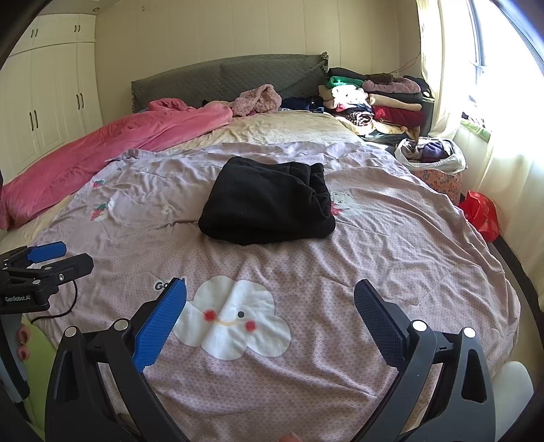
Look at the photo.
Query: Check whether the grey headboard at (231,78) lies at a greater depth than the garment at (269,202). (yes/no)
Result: yes
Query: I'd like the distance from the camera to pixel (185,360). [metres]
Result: 0.17 metres
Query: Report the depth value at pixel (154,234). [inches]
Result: 13 inches
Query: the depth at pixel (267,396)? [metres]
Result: 0.14 metres
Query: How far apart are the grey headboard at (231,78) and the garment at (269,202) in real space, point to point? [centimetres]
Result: 202 centimetres
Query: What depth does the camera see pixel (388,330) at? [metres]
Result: 0.07 metres
